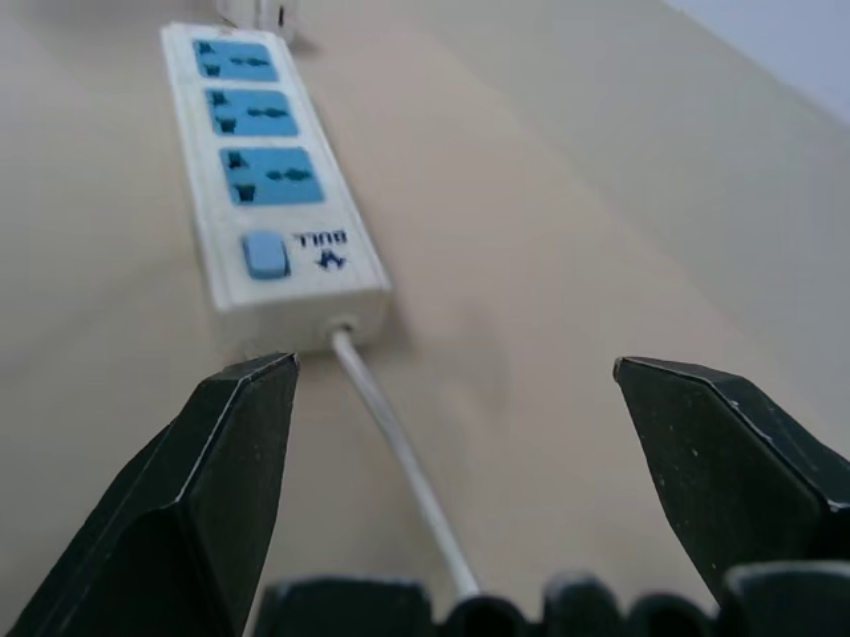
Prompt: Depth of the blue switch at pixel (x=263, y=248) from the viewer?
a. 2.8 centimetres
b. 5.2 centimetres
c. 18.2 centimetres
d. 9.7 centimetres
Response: c

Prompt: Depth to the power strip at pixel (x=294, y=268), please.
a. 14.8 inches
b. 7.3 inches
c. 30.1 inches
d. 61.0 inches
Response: b

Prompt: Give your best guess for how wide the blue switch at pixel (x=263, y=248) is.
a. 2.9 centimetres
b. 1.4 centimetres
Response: b

